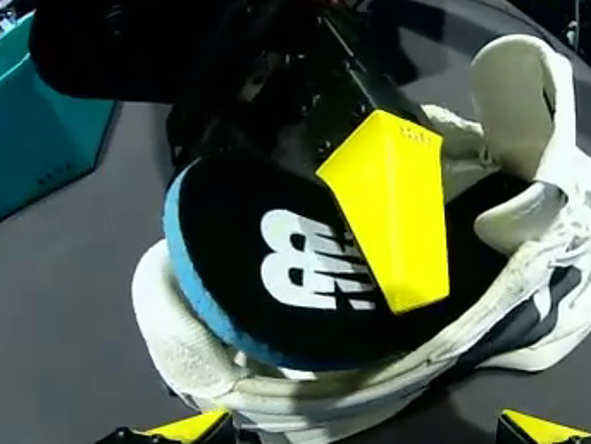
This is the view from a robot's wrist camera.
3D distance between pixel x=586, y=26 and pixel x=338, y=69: 163.9 cm
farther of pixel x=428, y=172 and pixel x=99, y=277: pixel x=99, y=277
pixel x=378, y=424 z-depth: 16.3 cm
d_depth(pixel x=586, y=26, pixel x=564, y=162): 91.4 cm
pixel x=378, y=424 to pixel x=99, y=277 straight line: 22.1 cm
